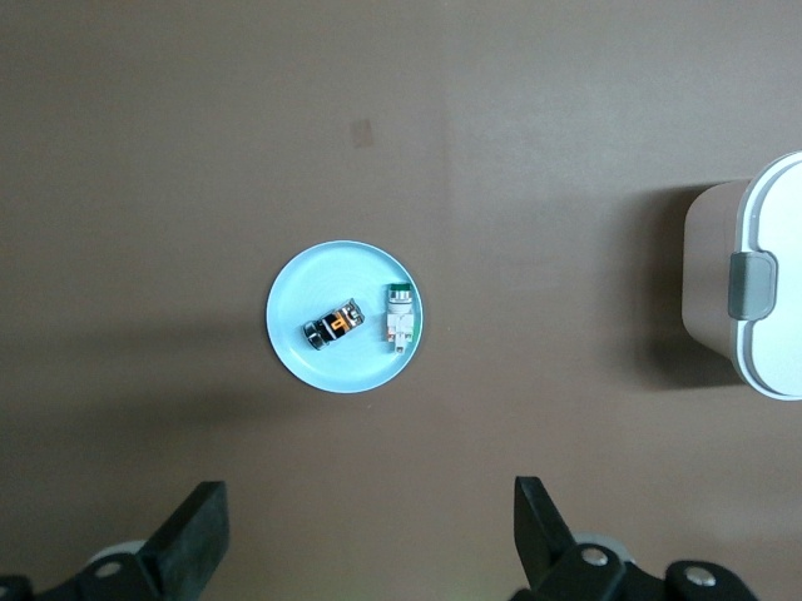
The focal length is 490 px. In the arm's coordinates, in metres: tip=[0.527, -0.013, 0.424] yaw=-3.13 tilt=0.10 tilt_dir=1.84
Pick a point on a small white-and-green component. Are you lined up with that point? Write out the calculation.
Small white-and-green component: pixel (399, 294)
Spot straight below the gripper: (387, 292)
Error right in the image: about 0.013 m
Error up in the image: about 0.000 m
Image right, in the arm's axes = (cos(yaw), sin(yaw)) = (cos(-3.13), sin(-3.13)) = (-1.000, -0.012)
Image up, in the arm's axes = (-sin(yaw), cos(yaw)) = (0.012, -1.000)
Move = error right * image right + error up * image up = 0.013 * (-1.000, -0.012) + 0.000 * (0.012, -1.000) = (-0.013, 0.000) m
Target = tip + move = (0.527, -0.013) + (-0.013, 0.000) = (0.514, -0.013) m
Length of the move = sqrt((-0.013)^2 + 0.000^2) = 0.013 m
Lined up (within 0.02 m)? 0.013 < 0.02, so yes
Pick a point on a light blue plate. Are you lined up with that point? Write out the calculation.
Light blue plate: pixel (330, 274)
Spot straight below the gripper: (387, 292)
Error right in the image: about -0.068 m
Error up in the image: about 0.022 m
Image right, in the arm's axes = (cos(yaw), sin(yaw)) = (cos(-3.13), sin(-3.13)) = (-1.000, -0.012)
Image up, in the arm's axes = (-sin(yaw), cos(yaw)) = (0.012, -1.000)
Move = error right * image right + error up * image up = -0.068 * (-1.000, -0.012) + 0.022 * (0.012, -1.000) = (0.068, -0.021) m
Target = tip + move = (0.527, -0.013) + (0.068, -0.021) = (0.595, -0.034) m
Length of the move = sqrt(0.068^2 + (-0.021)^2) = 0.071 m
Lined up (within 0.02 m)? 0.071 >= 0.02, so no
